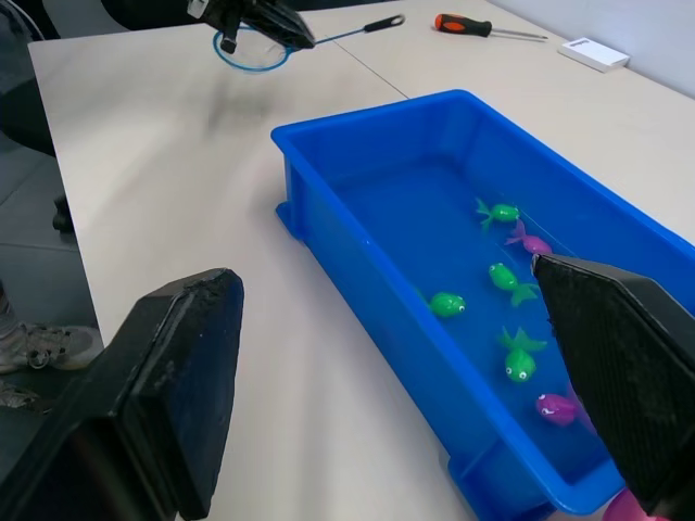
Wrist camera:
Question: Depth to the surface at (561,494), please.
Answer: 16.5 cm

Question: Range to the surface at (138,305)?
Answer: 7.1 cm

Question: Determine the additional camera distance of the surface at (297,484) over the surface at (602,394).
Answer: 16.0 cm

